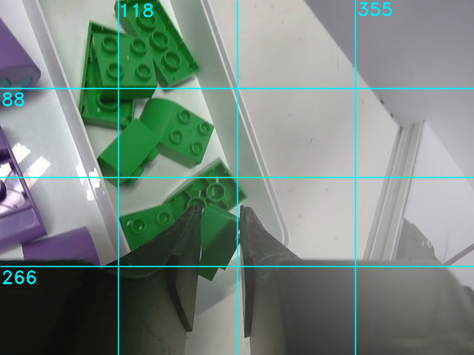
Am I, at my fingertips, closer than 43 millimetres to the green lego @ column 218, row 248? Yes
